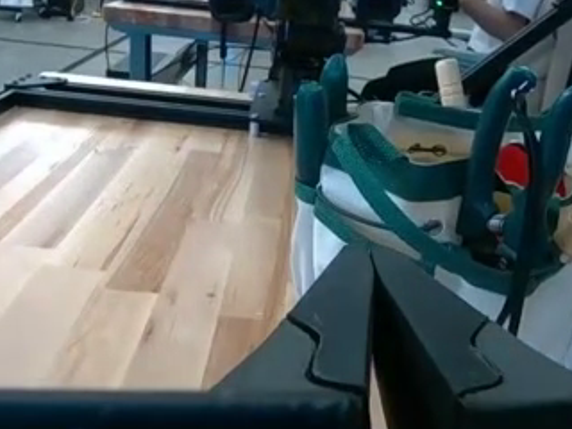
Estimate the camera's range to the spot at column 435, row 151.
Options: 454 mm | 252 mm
454 mm
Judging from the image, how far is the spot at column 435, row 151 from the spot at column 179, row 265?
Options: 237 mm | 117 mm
237 mm
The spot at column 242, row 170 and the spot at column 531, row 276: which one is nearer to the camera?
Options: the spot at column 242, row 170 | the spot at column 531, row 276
the spot at column 531, row 276
